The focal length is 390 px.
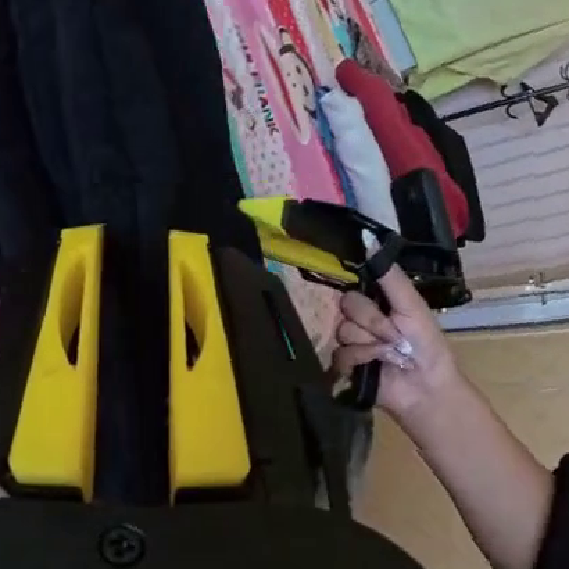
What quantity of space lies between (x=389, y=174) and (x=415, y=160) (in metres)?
0.06

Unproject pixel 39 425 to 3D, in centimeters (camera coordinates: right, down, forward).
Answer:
(-4.2, 2.7, 5.9)

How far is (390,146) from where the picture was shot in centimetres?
61.0

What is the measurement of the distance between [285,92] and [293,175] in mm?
134

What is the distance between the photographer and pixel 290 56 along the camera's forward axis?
568 millimetres

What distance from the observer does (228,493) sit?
2.62 inches

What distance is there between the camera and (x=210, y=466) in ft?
0.22

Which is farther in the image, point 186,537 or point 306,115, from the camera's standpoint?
point 306,115

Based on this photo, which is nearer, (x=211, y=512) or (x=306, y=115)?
(x=211, y=512)

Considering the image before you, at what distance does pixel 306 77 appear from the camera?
59.8 centimetres

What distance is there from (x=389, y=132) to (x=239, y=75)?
27.6 cm

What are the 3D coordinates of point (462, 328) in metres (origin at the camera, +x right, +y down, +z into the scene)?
(0.990, 0.245, 2.114)

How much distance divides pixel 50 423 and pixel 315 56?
2.431 ft

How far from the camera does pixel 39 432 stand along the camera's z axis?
0.06 meters

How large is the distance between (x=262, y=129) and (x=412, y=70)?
174.3 cm

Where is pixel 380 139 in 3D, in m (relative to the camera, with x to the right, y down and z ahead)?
(0.164, -0.221, 0.605)

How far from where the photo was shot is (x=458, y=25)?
1682 millimetres

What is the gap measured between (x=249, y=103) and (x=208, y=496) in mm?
470

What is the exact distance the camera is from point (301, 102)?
56.6 centimetres

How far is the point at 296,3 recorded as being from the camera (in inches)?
25.01
